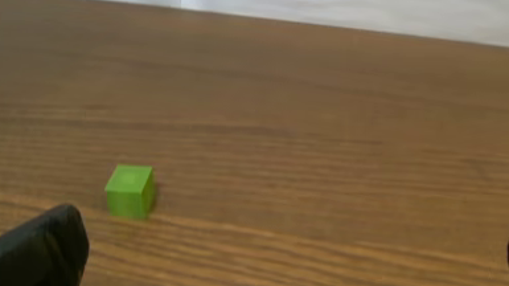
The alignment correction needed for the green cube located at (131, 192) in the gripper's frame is 11.9 centimetres to the left and 12.9 centimetres down.
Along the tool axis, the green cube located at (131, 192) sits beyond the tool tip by 16.1 centimetres.
